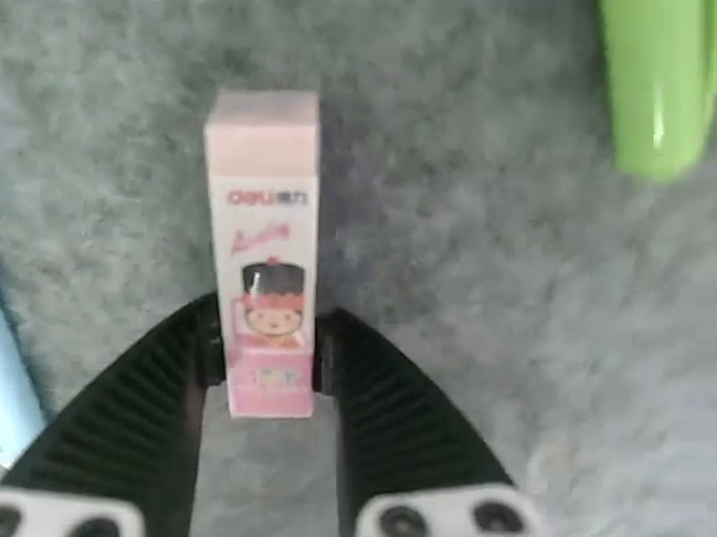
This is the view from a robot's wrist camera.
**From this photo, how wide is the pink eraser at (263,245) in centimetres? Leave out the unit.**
1.6

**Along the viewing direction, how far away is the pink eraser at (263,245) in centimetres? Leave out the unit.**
9.4

